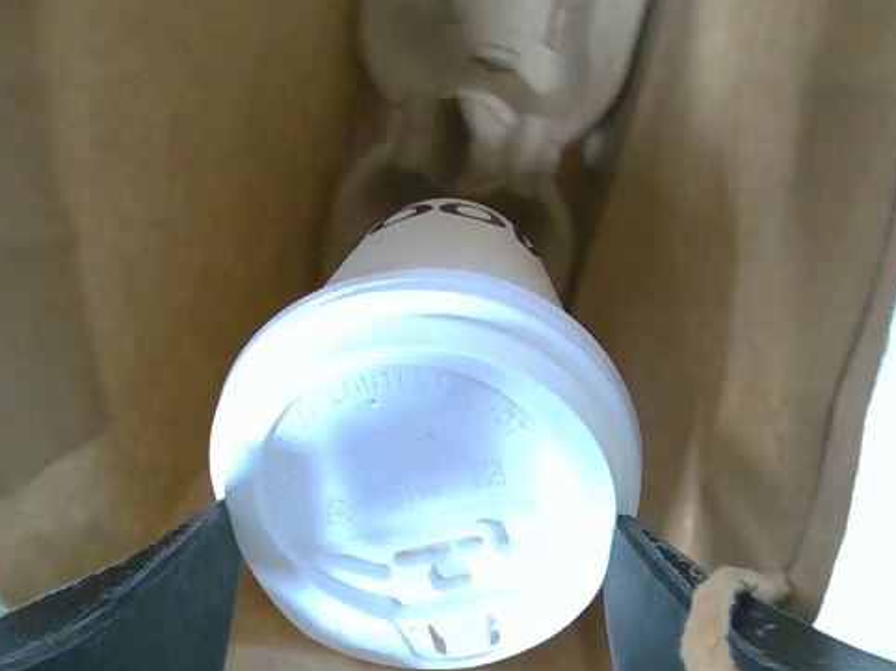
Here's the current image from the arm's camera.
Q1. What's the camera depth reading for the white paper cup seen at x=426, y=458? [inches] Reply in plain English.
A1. That's 5.3 in.

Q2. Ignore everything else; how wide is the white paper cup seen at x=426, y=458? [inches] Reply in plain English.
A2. Best guess: 3.1 in.

